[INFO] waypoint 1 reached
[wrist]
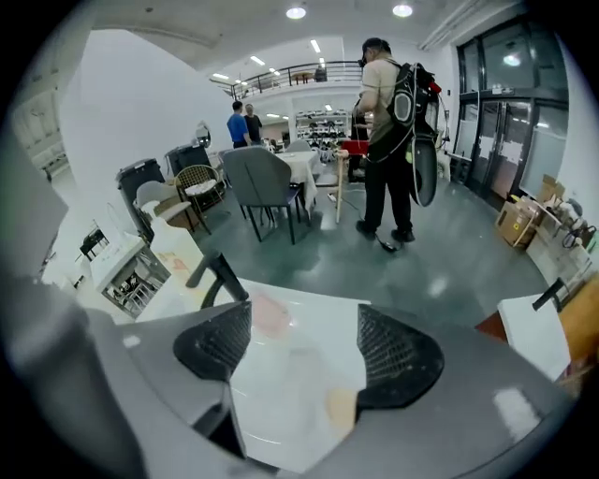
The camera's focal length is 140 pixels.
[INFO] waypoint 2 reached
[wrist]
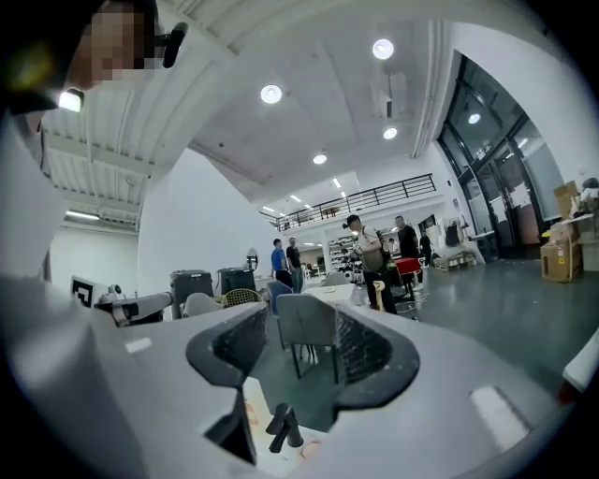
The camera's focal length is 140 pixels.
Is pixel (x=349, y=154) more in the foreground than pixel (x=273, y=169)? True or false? true
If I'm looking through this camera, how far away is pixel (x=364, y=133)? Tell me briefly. That's 4.67 m.
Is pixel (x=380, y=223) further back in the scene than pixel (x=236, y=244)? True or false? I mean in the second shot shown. true
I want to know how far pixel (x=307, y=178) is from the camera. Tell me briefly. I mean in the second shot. I'd say 6.73 m.
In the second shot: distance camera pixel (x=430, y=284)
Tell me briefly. Looks like 2.54 m.
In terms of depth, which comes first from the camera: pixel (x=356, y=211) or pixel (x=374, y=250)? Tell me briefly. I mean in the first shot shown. Pixel (x=374, y=250) is closer.
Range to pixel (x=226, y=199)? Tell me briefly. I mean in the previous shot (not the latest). It's about 2.28 m away.
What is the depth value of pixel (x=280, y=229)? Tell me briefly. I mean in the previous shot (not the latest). Roughly 1.42 m from the viewpoint.
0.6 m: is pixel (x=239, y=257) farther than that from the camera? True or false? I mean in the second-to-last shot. true
